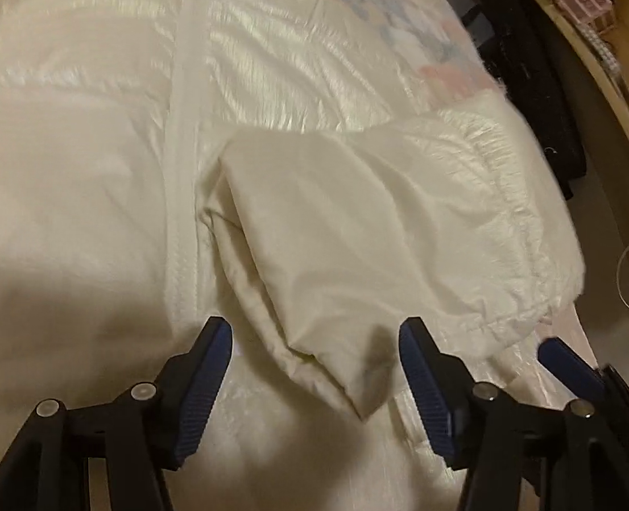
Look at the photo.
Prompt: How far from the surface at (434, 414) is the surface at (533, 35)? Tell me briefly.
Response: That's roughly 127.6 cm.

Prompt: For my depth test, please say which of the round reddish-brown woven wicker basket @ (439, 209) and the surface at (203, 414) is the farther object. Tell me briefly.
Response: I can't tell, because I don't see any round reddish-brown woven wicker basket.

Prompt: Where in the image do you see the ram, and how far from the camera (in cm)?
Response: I don't see the ram anywhere in the frame.

